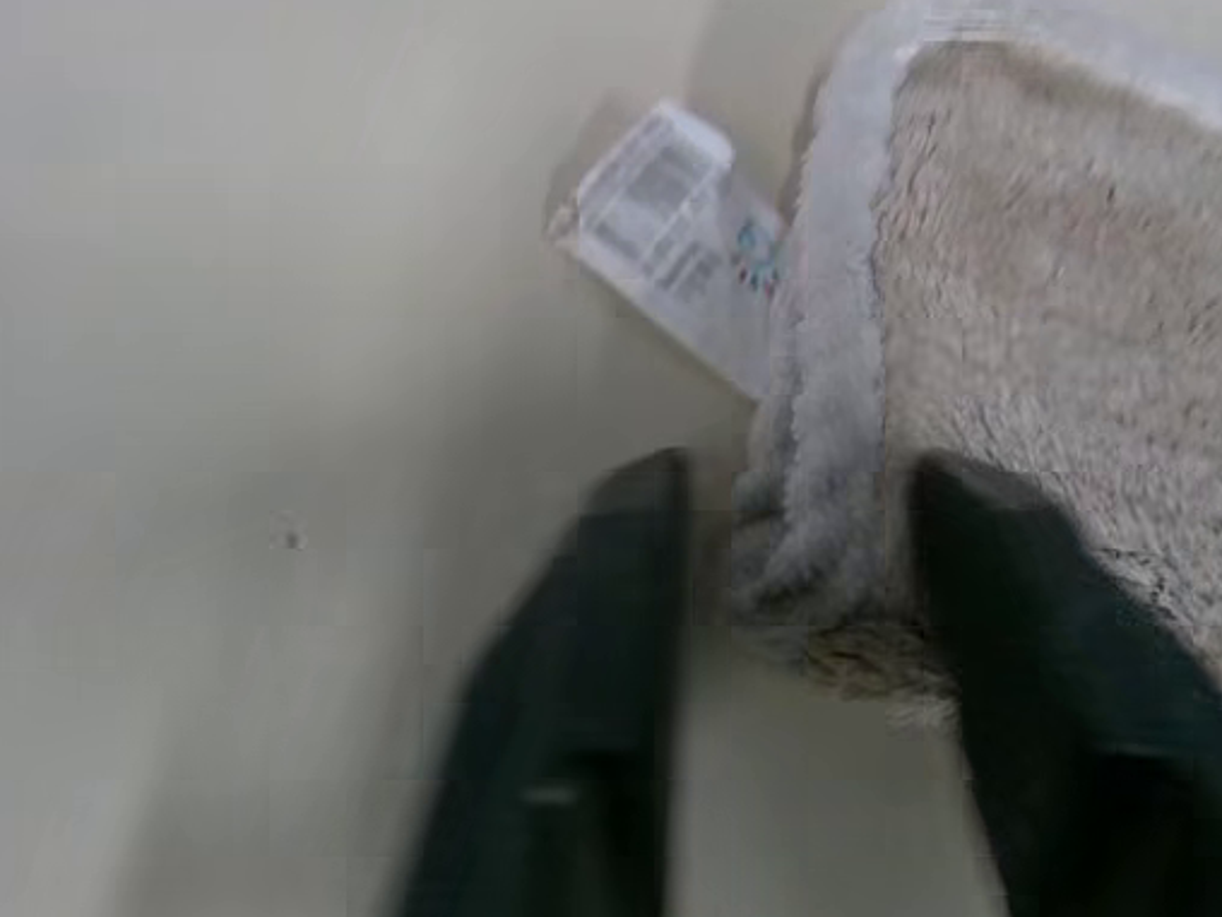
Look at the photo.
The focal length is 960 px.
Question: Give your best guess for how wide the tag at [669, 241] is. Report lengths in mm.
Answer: 28

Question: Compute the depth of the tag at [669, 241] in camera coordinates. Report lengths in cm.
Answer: 11.6

